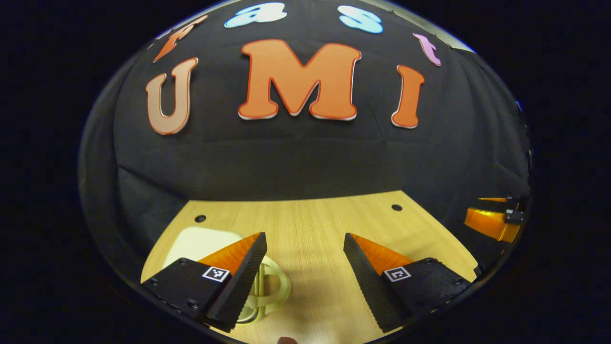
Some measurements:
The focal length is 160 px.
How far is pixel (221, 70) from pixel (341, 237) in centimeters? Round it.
54

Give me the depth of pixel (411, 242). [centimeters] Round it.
27

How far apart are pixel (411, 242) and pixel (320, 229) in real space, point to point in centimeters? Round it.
24

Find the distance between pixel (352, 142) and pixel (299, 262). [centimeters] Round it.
34

